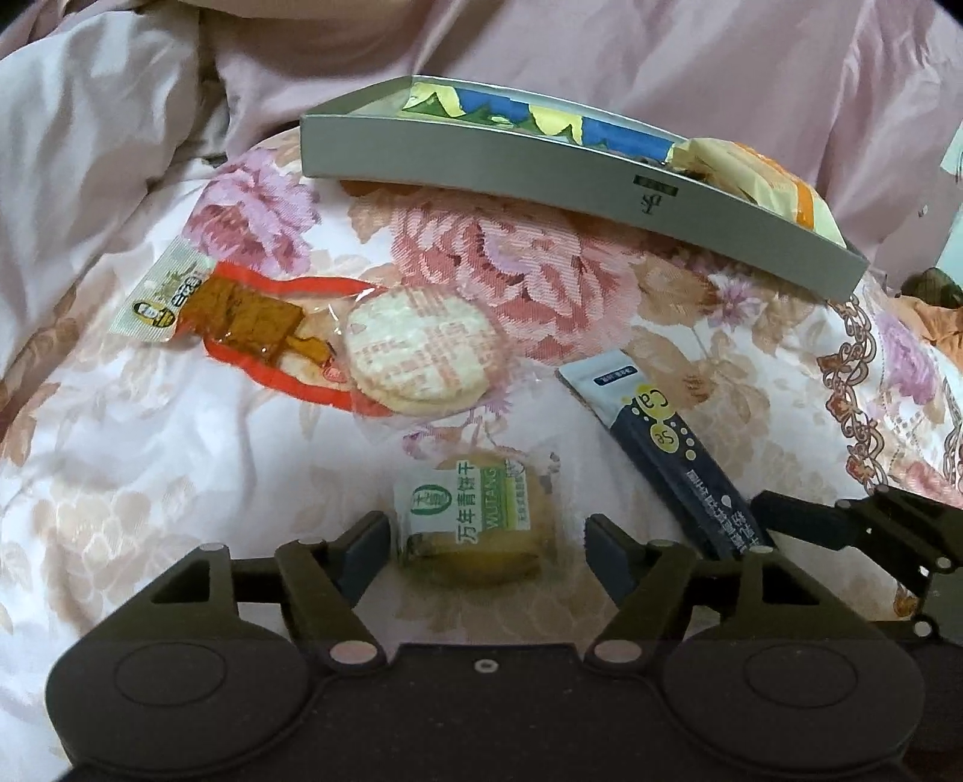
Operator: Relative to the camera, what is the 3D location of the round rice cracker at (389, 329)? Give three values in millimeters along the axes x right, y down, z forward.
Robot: (-44, -38, 197)
